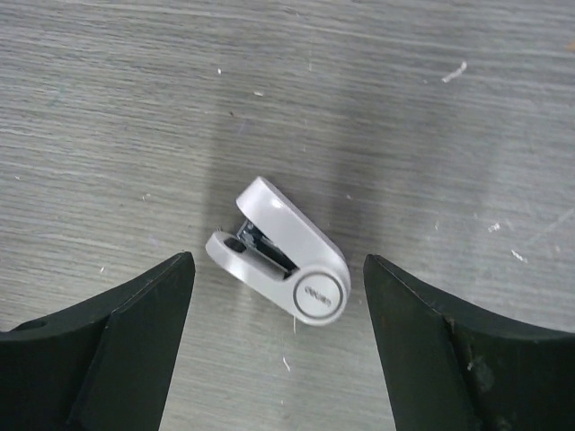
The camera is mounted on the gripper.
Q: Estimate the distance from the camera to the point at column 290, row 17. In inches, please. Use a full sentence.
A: From the lens, the point at column 290, row 17 is about 6.3 inches away.
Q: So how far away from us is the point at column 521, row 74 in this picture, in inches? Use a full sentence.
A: The camera sees the point at column 521, row 74 at a depth of 6.0 inches.
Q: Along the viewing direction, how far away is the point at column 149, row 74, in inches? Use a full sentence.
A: Seen from the camera, the point at column 149, row 74 lies at a depth of 6.7 inches.
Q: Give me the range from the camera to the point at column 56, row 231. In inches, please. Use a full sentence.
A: From the lens, the point at column 56, row 231 is about 7.4 inches away.
